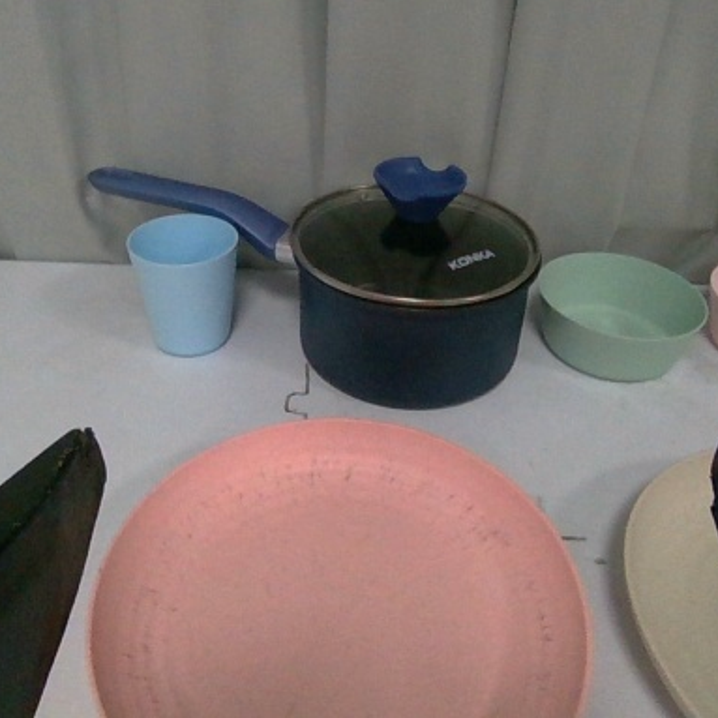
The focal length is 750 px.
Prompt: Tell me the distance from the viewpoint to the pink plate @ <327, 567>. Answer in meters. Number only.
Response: 0.387

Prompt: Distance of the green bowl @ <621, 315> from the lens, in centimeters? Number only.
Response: 59.3

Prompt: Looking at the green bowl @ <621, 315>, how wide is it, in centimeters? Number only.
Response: 11.6

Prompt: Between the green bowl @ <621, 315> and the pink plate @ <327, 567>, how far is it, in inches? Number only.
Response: 13.2

